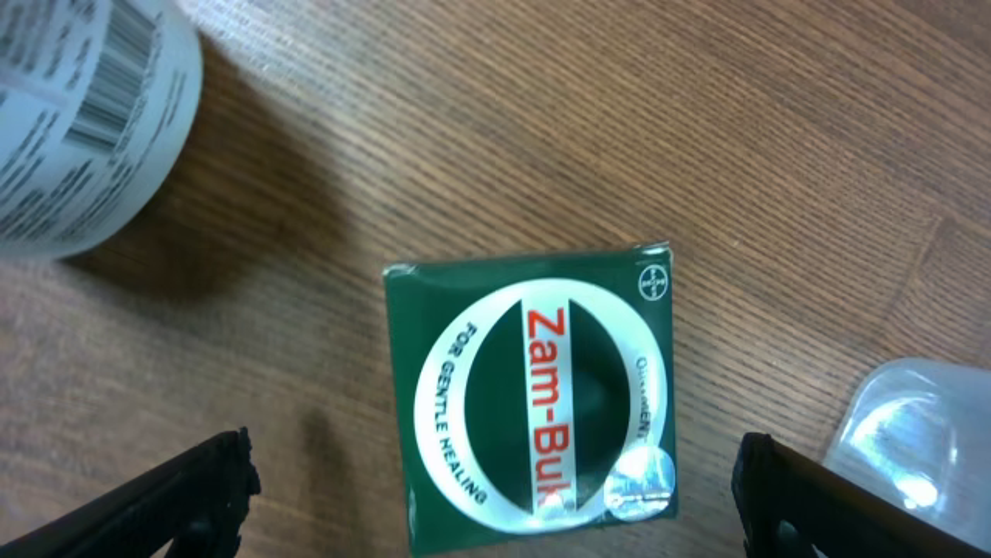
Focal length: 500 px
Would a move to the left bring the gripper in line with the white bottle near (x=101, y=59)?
Yes
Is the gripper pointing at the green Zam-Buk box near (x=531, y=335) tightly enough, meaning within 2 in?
Yes
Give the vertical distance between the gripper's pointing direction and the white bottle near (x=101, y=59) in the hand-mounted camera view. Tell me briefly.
Approximately 3 in up.
